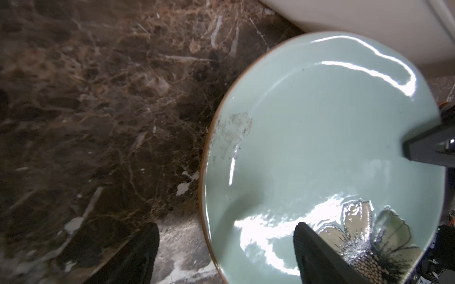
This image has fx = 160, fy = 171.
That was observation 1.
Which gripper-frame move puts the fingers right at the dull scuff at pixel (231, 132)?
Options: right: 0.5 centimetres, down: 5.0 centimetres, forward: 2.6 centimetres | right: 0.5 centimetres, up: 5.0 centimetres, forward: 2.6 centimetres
right: 0.5 centimetres, up: 5.0 centimetres, forward: 2.6 centimetres
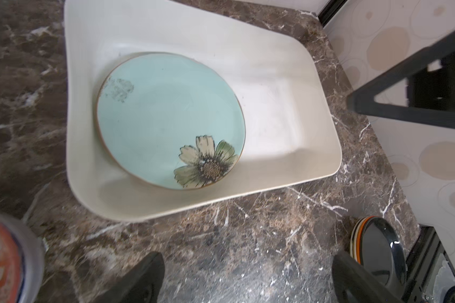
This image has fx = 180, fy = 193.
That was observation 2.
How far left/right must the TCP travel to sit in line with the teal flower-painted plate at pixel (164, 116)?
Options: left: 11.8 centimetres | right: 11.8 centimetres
left: 11.8 centimetres
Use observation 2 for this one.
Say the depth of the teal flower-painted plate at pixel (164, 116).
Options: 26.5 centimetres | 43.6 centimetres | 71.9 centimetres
26.5 centimetres
